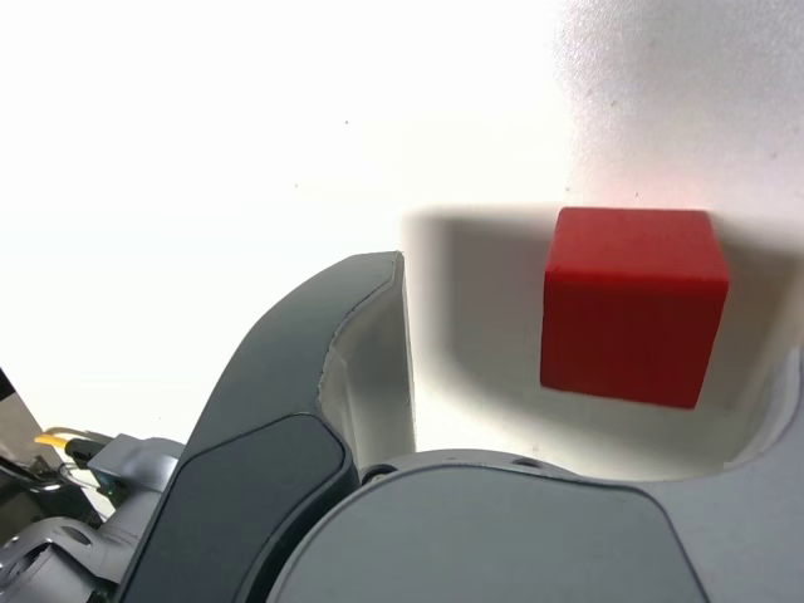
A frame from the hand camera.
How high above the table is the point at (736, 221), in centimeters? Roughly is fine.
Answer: Its height is 0 centimetres.
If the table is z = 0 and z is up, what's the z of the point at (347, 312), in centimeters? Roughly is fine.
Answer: It's 8 centimetres up.
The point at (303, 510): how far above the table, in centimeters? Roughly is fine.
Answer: Its height is 12 centimetres.
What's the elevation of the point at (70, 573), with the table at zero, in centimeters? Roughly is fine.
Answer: Its height is 9 centimetres.
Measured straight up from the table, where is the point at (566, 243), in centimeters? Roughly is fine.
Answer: Its height is 3 centimetres.
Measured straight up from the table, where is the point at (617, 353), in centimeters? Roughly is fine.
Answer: It's 4 centimetres up.
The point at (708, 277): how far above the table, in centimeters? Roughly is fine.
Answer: It's 4 centimetres up.
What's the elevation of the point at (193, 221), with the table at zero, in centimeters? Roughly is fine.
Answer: Its height is 0 centimetres.
